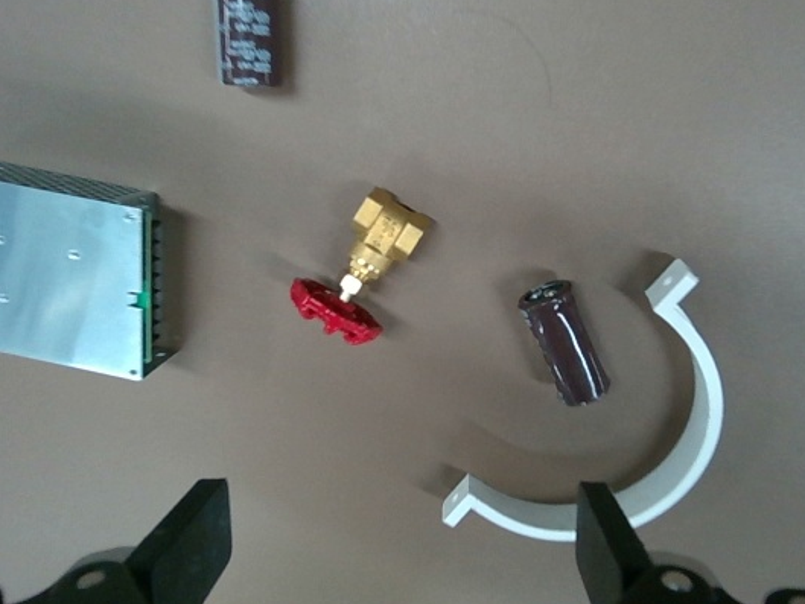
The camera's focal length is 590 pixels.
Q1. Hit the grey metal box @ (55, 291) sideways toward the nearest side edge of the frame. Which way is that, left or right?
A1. left

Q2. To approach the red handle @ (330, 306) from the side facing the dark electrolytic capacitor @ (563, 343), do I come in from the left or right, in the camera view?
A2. right

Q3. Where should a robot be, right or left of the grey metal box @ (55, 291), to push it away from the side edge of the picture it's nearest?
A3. left

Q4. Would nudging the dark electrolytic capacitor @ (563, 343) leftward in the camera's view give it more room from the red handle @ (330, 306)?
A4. no

